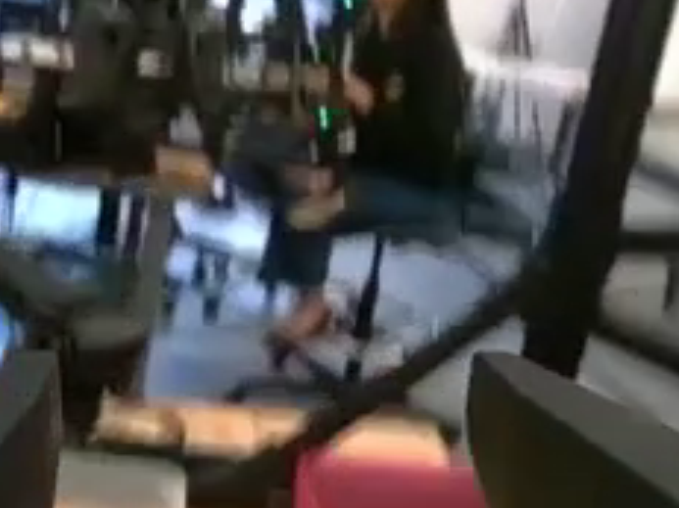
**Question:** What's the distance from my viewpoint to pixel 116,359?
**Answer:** around 27.0 inches

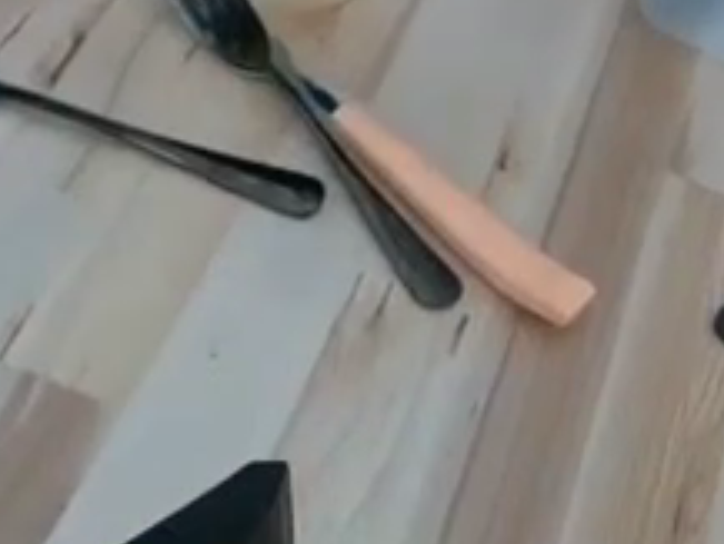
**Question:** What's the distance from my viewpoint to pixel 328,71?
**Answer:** around 15.9 inches

